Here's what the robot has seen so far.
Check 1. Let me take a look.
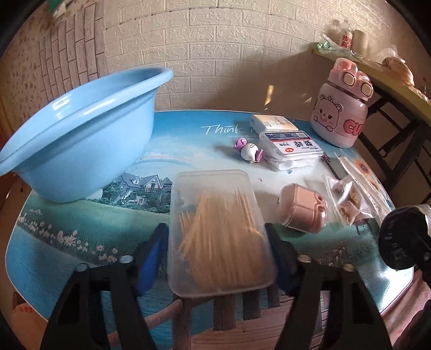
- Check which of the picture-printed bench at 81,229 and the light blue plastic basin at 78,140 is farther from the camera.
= picture-printed bench
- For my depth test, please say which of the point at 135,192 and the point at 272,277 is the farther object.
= point at 135,192
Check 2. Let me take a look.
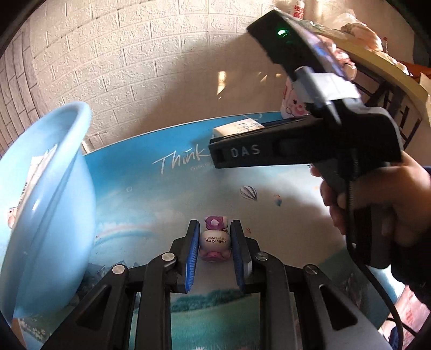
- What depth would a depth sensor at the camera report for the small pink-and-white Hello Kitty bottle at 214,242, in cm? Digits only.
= 10.6
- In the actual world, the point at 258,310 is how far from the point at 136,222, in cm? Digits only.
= 12.5
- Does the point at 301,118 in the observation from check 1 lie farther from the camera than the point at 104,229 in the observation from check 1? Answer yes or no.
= yes
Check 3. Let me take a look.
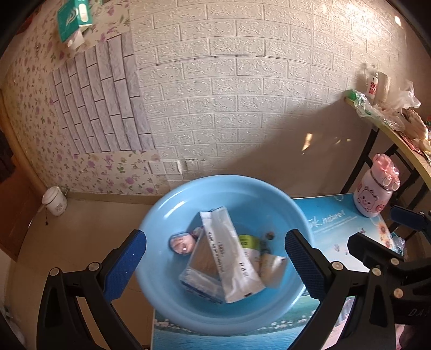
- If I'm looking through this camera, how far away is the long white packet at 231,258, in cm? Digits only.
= 21.9
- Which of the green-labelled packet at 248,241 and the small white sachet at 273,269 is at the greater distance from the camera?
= green-labelled packet
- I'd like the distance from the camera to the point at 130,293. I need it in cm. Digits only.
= 68.7
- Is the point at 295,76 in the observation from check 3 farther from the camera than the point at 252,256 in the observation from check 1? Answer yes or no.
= yes
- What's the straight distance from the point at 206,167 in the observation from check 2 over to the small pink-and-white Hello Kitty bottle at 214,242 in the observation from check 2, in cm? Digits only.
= 9.2
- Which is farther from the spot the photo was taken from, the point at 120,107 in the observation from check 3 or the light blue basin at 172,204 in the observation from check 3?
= point at 120,107 in the observation from check 3
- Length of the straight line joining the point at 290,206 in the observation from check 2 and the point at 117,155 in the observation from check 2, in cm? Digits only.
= 21.9
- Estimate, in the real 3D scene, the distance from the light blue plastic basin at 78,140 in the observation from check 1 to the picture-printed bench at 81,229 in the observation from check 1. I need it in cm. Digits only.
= 9.2
